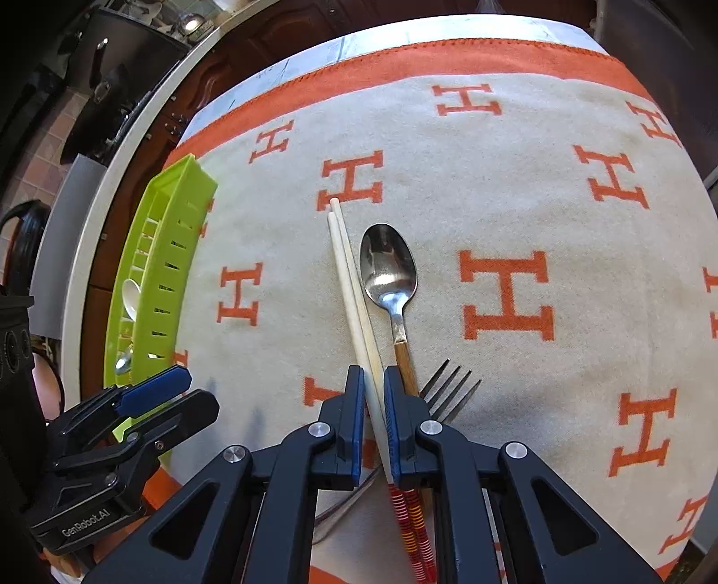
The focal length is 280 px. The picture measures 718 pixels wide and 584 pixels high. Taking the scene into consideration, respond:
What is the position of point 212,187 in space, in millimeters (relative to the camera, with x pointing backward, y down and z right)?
(-227, -124, -161)

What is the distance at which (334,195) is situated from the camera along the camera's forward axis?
6.64 inches

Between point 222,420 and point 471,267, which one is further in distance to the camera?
point 222,420

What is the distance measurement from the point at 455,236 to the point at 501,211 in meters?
0.030

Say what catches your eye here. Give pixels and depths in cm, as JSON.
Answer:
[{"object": "fork", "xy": [453, 389], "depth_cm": 12.3}, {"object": "wooden-handled spoon", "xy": [387, 266], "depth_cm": 13.9}]

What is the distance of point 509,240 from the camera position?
0.411 feet

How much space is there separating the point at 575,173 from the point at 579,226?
37mm

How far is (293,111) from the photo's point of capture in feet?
0.695

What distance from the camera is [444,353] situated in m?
0.128

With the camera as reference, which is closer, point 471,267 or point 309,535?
point 309,535

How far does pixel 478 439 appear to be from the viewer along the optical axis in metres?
0.114

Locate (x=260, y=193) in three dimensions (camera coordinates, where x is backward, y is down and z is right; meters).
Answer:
(-0.198, -0.095, -0.091)

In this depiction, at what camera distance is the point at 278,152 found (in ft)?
0.663

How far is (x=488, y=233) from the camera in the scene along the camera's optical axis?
130 millimetres

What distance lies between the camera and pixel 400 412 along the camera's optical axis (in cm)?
8.8

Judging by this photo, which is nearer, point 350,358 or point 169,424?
point 169,424

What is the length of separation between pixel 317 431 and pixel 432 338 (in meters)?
0.074

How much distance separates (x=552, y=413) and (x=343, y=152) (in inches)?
8.11
